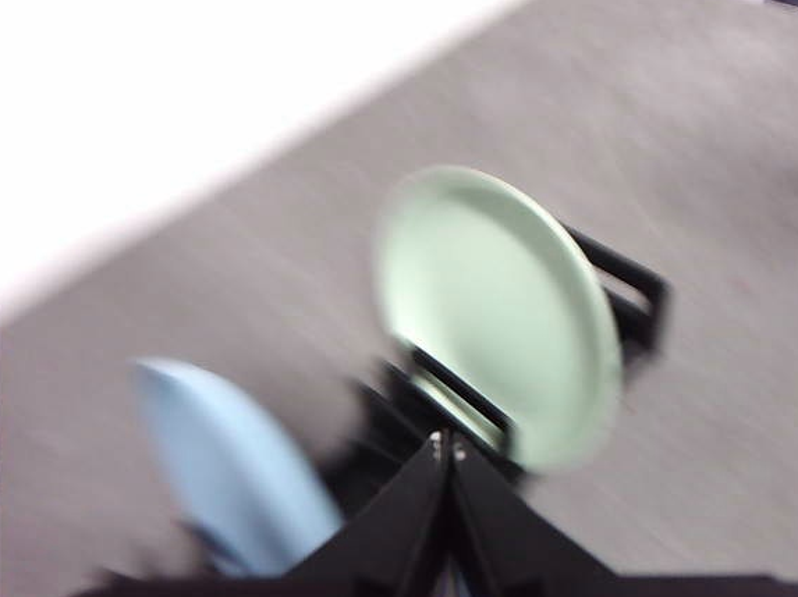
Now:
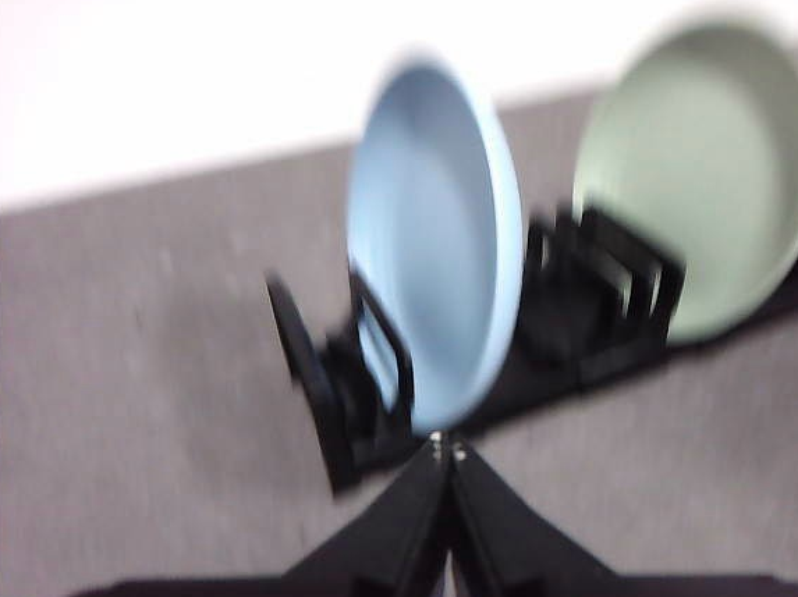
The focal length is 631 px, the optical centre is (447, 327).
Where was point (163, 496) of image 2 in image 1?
out of view
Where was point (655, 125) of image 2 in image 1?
[448, 265]
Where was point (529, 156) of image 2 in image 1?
[340, 229]
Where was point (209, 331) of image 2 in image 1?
[61, 585]
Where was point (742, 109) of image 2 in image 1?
[524, 254]
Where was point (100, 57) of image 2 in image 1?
out of view
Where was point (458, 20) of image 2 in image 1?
[218, 83]
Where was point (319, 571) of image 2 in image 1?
on the gripper
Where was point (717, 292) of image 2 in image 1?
[545, 425]
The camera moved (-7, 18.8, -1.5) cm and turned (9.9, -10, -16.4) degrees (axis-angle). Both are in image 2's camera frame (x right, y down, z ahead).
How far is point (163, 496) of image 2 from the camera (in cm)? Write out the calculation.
Match in image 1: out of view, so can't triangulate
Depth by eye ≈ 36.5 cm
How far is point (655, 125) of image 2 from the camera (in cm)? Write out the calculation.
Match in image 1: (448, 265)
Lens distortion: small
Without the rotation = (448, 265) rotated by (-9.9, 10, 16.4) degrees = (560, 392)
Parallax in y = 392 − 125 = 267 px
Pixels from centre = 392 − 327 = 65 px
Depth = (focal length × move down − pixels from centre × move ahead) ÷ parallax = (631 × 18.8 − 65 × (-1.5)) ÷ 267 = (11862.8 − (-97.5)) ÷ 267 = 11960.3 ÷ 267 = 44.8 cm
